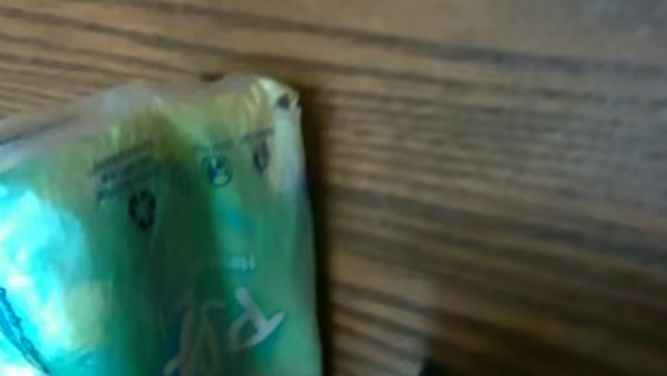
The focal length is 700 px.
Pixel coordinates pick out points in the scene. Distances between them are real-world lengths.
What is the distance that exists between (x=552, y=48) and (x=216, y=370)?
60 mm

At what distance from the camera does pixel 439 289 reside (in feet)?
0.344

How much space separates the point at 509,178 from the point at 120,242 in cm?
5.1

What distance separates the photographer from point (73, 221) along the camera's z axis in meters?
0.072

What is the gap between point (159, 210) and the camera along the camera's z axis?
83 mm

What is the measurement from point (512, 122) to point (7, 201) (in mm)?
63

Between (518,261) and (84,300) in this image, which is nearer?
(84,300)

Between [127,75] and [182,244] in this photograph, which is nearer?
[182,244]

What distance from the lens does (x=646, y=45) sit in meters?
0.084

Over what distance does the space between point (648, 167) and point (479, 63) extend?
0.076ft

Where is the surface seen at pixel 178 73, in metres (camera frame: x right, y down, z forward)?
(-0.027, -0.020, 0.120)

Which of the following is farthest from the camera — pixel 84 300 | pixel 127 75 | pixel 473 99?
pixel 127 75

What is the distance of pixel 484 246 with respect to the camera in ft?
0.328

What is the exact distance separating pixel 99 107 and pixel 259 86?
25 mm

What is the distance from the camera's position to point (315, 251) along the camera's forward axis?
0.114 metres

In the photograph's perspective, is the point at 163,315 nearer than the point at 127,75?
Yes

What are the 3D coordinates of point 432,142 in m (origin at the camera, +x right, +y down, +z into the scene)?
(0.013, -0.006, 0.100)

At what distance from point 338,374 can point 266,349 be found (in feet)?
0.071

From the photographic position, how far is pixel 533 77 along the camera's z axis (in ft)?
0.299

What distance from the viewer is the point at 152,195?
0.267 feet

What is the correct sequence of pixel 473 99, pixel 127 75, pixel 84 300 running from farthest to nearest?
pixel 127 75, pixel 473 99, pixel 84 300

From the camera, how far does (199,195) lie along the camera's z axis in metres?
0.089

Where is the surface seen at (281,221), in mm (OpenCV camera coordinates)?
(-8, 5, 100)
